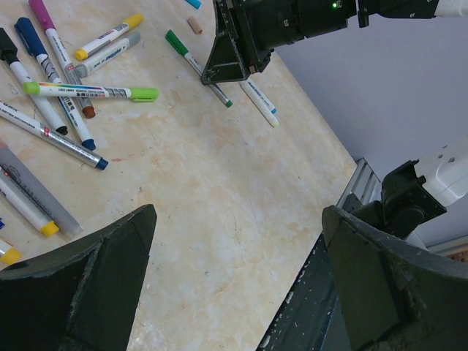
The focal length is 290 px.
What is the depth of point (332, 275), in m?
0.402
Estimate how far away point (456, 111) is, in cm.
61.7
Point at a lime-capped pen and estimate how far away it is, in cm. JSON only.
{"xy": [42, 89], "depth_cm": 22.6}
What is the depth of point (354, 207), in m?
0.554
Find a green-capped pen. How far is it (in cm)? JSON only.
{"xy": [171, 36], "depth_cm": 41.1}
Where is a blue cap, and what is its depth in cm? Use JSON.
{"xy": [26, 32], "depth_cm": 25.6}
